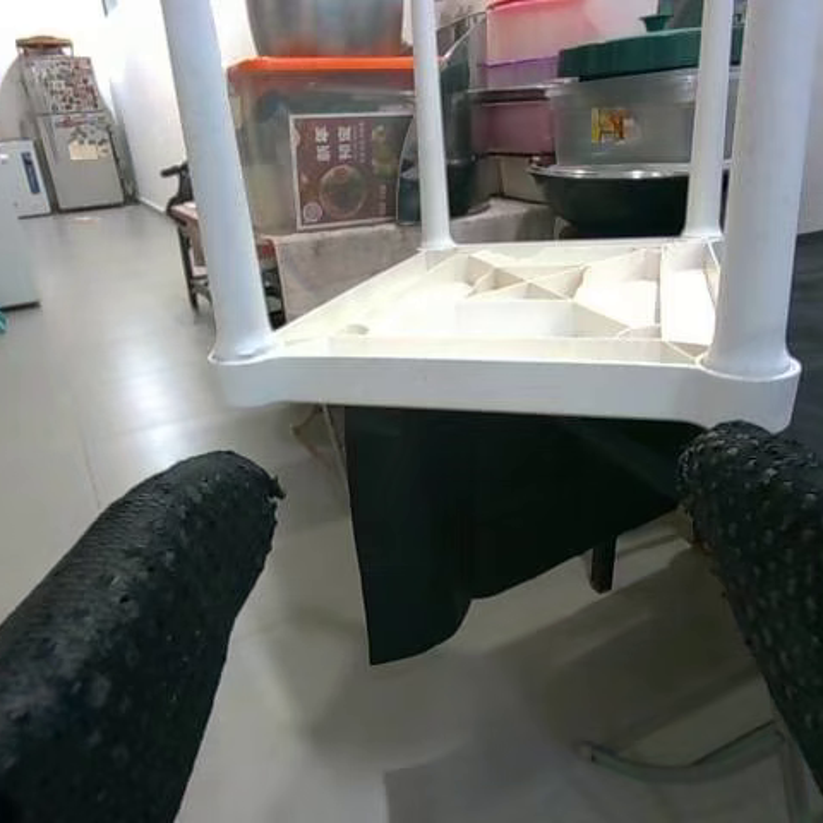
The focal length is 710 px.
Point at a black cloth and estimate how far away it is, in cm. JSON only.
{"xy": [81, 703], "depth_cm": 5.8}
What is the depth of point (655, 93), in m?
1.073
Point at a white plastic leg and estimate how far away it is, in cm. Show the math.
Pixel: (215, 206)
Endpoints: (192, 181), (241, 174)
Apparent size = √((241 − 192)² + (181 − 174)²) = 49 px
True size ≈ 3.3 cm
Depth = focal length × true size / apparent size = 710 × 3.3 / 49 = 47.8 cm
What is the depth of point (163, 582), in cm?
7.0
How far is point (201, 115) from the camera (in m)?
0.444
